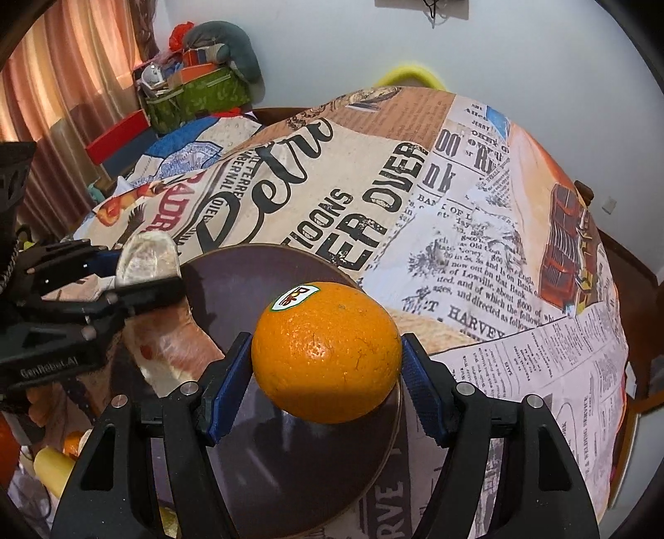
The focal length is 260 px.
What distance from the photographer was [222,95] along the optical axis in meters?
1.113

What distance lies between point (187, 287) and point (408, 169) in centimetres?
25.3

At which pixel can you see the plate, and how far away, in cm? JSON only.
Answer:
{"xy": [249, 269], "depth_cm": 17.6}

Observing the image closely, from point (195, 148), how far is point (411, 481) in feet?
3.062

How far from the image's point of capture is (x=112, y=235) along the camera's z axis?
241 mm

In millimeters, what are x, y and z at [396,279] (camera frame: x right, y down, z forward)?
(55, 3, 191)

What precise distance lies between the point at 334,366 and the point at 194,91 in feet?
4.923

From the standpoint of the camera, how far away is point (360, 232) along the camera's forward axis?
0.224 meters

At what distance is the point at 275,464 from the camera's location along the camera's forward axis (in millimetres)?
112

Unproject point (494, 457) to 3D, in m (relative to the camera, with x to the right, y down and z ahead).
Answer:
(0.101, 0.109, 0.097)

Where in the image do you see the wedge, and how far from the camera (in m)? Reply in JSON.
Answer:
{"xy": [145, 258], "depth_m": 0.137}

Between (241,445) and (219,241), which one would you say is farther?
(219,241)

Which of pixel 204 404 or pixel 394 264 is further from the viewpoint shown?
pixel 394 264

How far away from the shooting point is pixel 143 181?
0.623 meters

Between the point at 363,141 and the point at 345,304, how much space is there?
0.271 metres

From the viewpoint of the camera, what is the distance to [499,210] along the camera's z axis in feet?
0.751

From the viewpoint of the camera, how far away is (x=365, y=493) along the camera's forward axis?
91 millimetres

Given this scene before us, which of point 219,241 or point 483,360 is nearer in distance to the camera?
point 483,360

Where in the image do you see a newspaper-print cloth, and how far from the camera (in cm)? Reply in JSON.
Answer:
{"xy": [477, 248], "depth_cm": 19.6}

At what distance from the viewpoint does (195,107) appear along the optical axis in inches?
40.51

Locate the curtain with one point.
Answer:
[62, 82]
